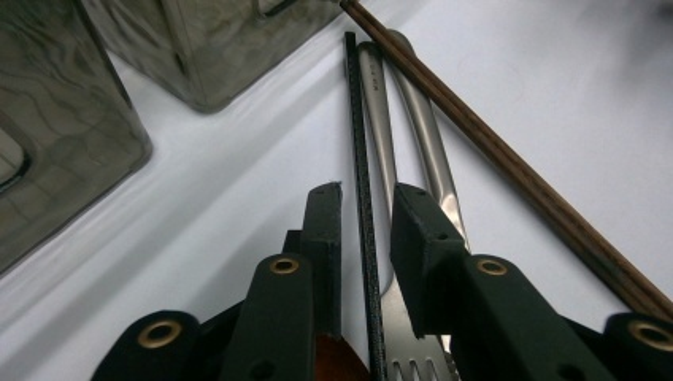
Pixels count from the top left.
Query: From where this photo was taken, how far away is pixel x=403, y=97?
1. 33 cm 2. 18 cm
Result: 2
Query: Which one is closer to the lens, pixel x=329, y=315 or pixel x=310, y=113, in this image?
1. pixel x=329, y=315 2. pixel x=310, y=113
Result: 1
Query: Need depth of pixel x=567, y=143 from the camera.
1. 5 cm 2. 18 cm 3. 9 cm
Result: 2
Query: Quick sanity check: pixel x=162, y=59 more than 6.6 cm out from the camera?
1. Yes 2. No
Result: 1
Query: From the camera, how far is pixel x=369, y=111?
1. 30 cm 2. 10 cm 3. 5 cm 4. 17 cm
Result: 4
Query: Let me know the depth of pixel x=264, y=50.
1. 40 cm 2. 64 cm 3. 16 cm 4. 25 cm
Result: 3
